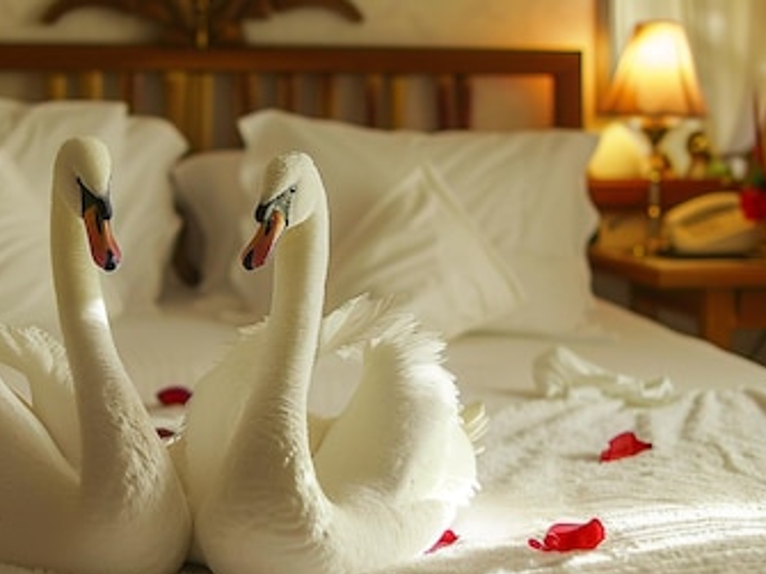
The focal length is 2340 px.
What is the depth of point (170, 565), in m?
2.63
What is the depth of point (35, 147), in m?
4.20
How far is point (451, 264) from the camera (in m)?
3.99
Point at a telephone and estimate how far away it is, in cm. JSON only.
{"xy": [709, 227], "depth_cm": 459.1}
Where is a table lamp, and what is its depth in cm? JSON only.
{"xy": [655, 97], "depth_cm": 454.3}
